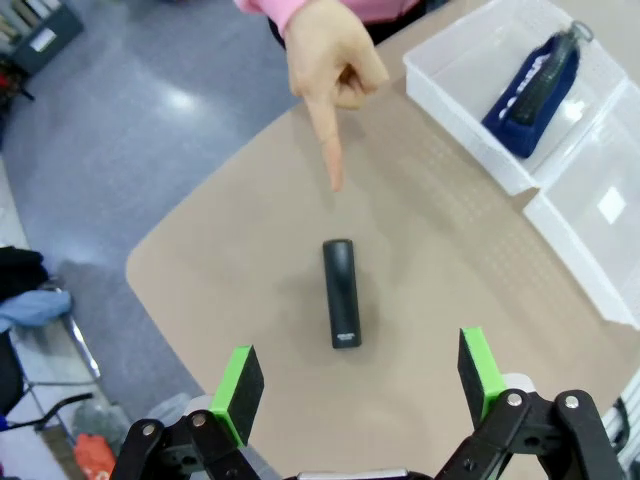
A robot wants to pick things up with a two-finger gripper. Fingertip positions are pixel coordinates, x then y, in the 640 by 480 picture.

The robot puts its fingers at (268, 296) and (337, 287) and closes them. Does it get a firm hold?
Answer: No

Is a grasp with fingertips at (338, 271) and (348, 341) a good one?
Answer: No

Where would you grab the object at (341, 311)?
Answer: [[319, 298], [366, 293]]

